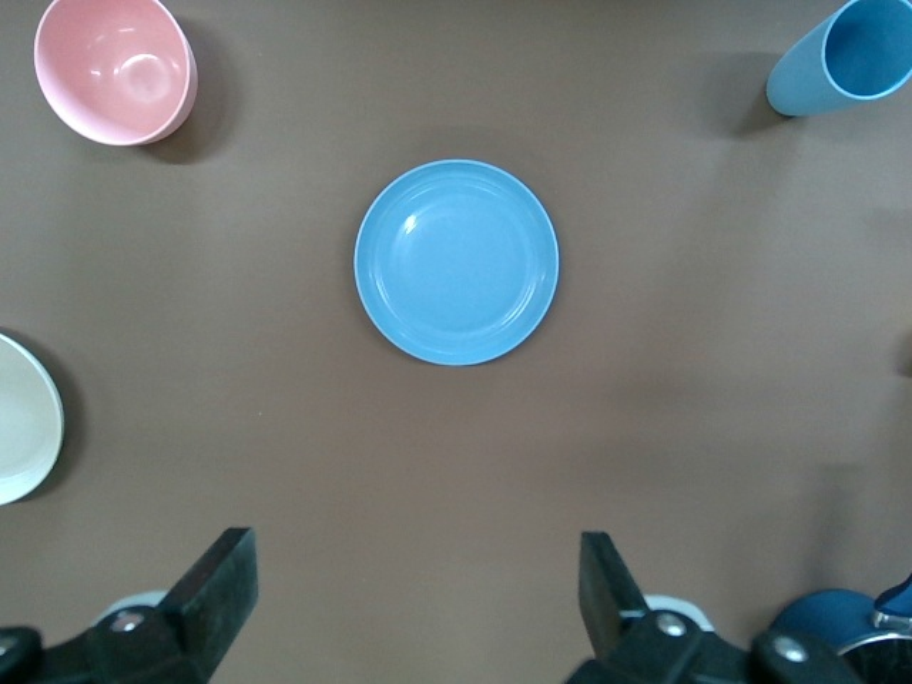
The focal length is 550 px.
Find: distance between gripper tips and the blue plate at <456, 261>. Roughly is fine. 16 inches
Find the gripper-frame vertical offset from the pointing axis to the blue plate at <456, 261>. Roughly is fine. 4 inches up
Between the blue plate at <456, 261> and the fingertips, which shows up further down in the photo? the fingertips
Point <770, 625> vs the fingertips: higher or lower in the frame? lower
